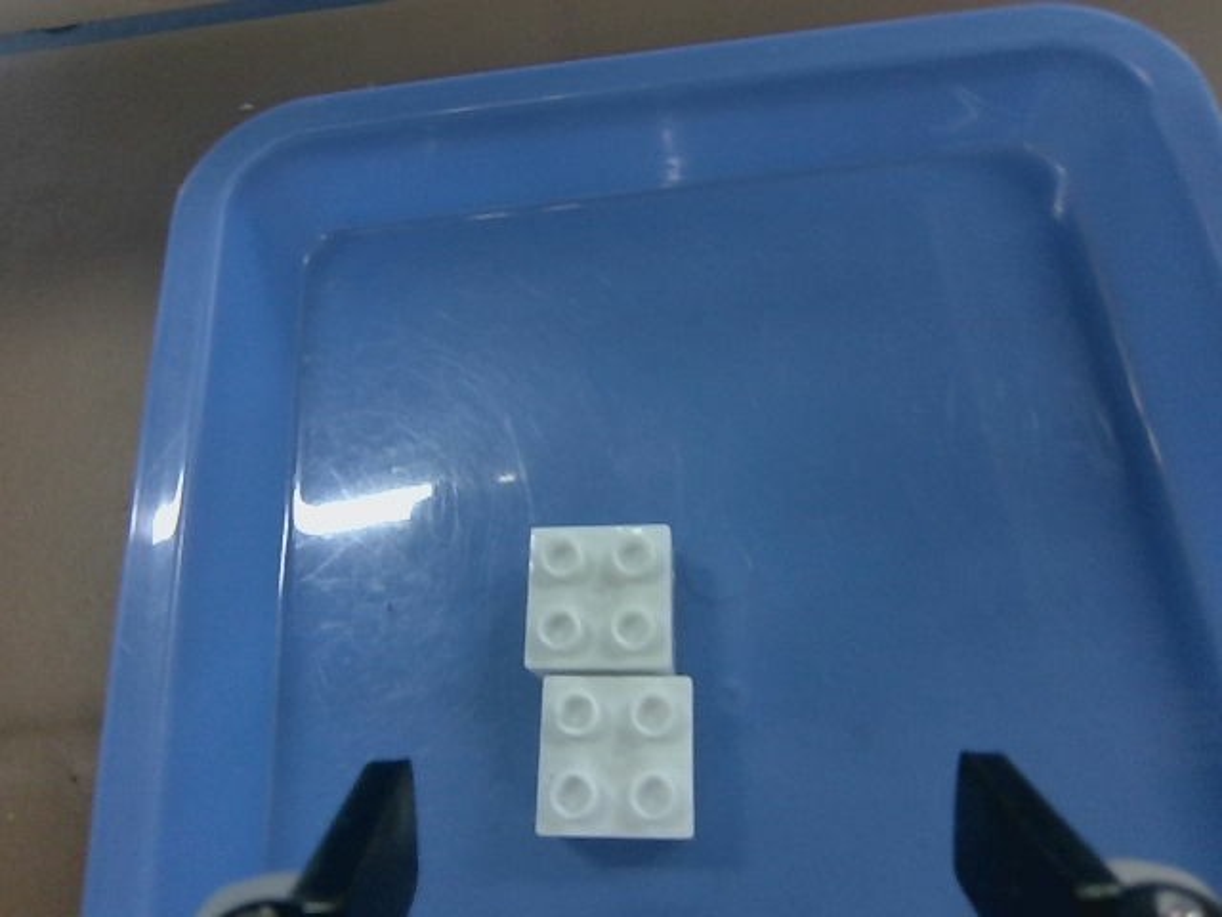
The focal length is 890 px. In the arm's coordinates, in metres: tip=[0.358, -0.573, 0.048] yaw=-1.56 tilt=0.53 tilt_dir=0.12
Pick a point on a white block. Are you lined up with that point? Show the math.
White block: pixel (613, 730)
Spot straight below the gripper: (681, 786)
Offset right in the picture ≈ -0.014 m
Offset up in the picture ≈ 0.011 m
Picture right, in the arm's axes = (cos(yaw), sin(yaw)) = (cos(-1.56), sin(-1.56)) = (0.011, -1.000)
Picture up, in the arm's axes = (-sin(yaw), cos(yaw)) = (1.000, 0.011)
Move = offset right * picture right + offset up * picture up = -0.014 * (0.011, -1.000) + 0.011 * (1.000, 0.011) = (0.011, 0.014) m
Goal = tip + move = (0.358, -0.573) + (0.011, 0.014) = (0.369, -0.559) m
Length of the move = sqrt(0.011^2 + 0.014^2) = 0.018 m
Lined up (within 0.02 m)? 0.018 < 0.02, so yes
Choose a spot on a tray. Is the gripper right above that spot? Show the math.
Tray: pixel (850, 304)
Spot straight below the gripper: (681, 786)
Offset right in the picture ≈ 0.050 m
Offset up in the picture ≈ 0.120 m
Picture right, in the arm's axes = (cos(yaw), sin(yaw)) = (cos(-1.56), sin(-1.56)) = (0.011, -1.000)
Picture up, in the arm's axes = (-sin(yaw), cos(yaw)) = (1.000, 0.011)
Move = offset right * picture right + offset up * picture up = 0.050 * (0.011, -1.000) + 0.120 * (1.000, 0.011) = (0.121, -0.049) m
Goal = tip + move = (0.358, -0.573) + (0.121, -0.049) = (0.479, -0.622) m
Length of the move = sqrt(0.121^2 + (-0.049)^2) = 0.131 m
Lined up (within 0.02 m)? 0.131 >= 0.02, so no
